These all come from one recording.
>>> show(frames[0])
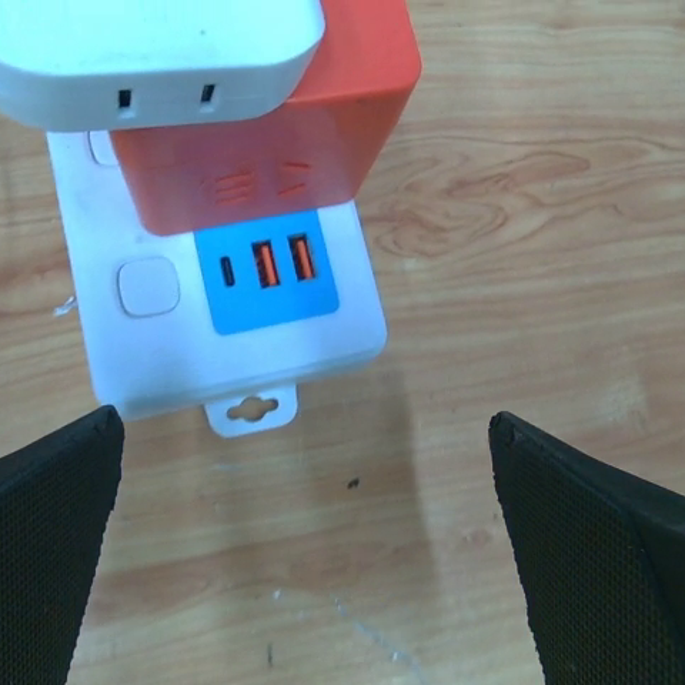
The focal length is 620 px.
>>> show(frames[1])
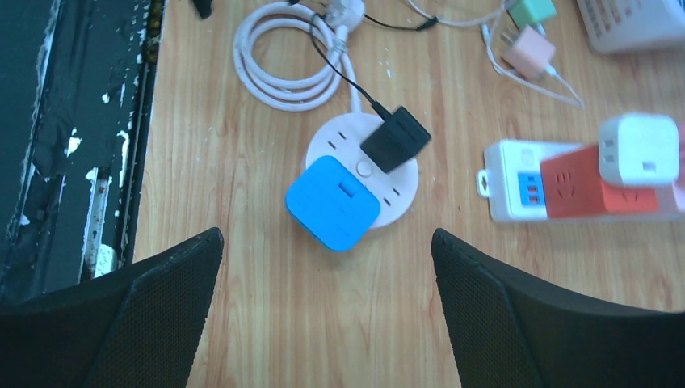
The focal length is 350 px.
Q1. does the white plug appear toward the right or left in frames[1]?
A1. Right

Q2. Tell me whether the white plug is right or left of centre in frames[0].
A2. Left

